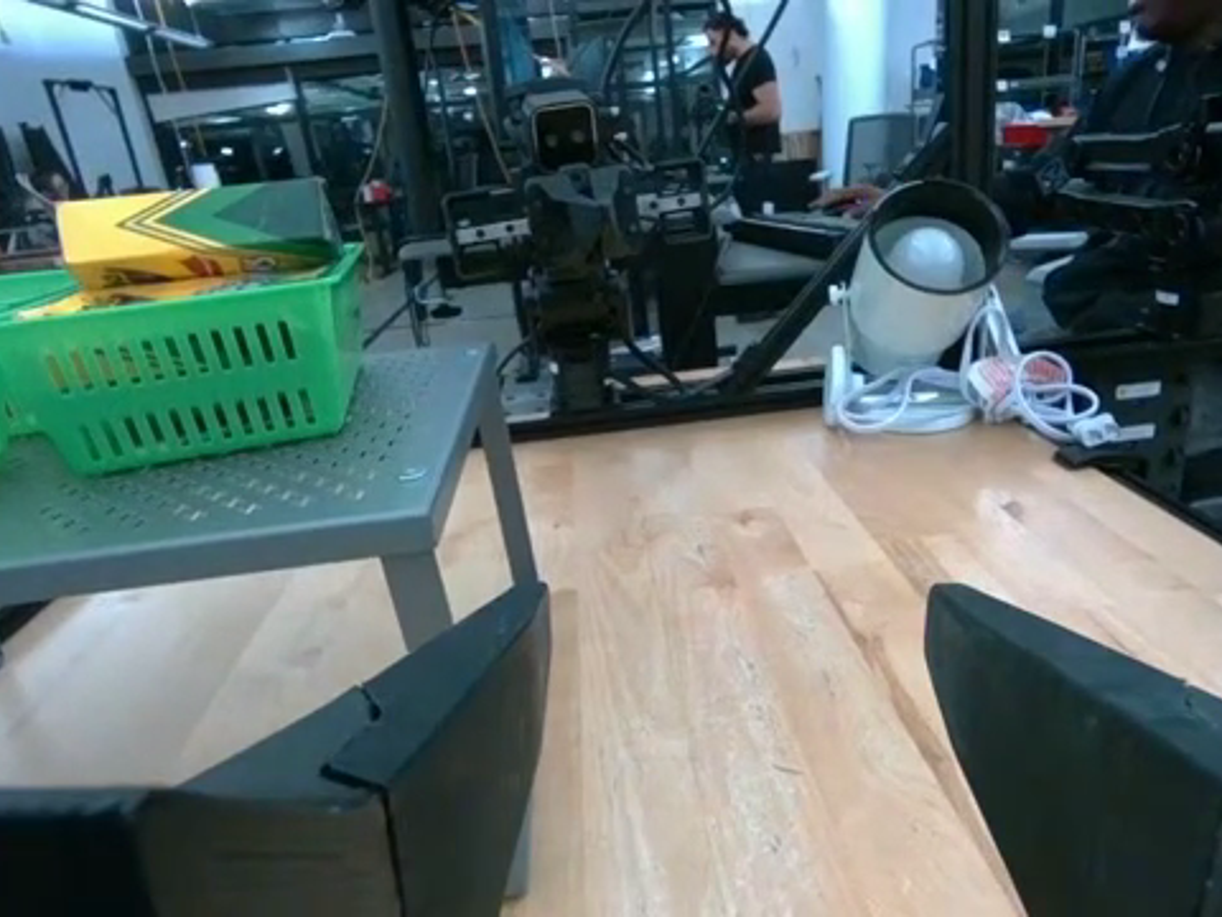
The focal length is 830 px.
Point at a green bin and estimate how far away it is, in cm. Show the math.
Pixel: (215, 373)
Endpoints: (168, 305), (198, 457)
Span in the image = sqrt((198 - 168)^2 + (457 - 305)^2) = 155 px
True span ≈ 5.5 cm
Depth = focal length * true span / span in the image = 830 * 5.5 / 155 = 29.5 cm
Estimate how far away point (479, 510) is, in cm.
61.9
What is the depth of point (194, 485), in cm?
26.8
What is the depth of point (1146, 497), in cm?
53.7
